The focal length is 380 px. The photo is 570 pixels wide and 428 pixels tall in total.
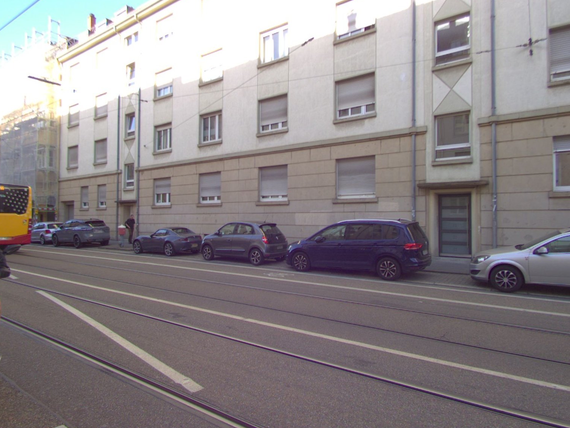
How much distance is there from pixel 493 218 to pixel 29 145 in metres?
32.4

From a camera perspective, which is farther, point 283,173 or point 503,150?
point 283,173

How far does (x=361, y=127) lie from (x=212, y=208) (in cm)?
882

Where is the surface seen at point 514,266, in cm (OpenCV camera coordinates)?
(519, 116, 900)

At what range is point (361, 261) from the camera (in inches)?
431

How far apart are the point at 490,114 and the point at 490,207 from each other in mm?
2972

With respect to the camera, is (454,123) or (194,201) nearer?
(454,123)

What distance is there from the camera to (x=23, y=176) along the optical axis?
96.5 ft

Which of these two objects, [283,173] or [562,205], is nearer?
[562,205]

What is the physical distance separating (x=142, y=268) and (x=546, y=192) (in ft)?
41.5

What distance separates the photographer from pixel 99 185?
1038 inches

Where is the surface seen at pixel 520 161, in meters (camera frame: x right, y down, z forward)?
(7.32, -1.61, 12.34)

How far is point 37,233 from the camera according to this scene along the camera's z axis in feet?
52.1

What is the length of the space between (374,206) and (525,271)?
6.46 metres

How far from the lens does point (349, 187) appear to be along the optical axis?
51.5ft

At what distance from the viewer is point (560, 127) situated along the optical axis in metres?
11.8

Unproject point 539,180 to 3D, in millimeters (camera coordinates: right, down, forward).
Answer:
(7702, -990, 12087)

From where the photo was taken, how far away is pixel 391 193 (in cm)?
1456

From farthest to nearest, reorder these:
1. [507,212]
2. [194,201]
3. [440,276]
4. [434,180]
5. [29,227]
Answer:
[194,201] → [29,227] → [434,180] → [507,212] → [440,276]

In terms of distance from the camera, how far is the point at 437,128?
13861mm

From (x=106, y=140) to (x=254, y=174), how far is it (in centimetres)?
1406

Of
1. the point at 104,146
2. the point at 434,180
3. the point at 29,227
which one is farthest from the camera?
the point at 104,146

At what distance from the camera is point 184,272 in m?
10.9
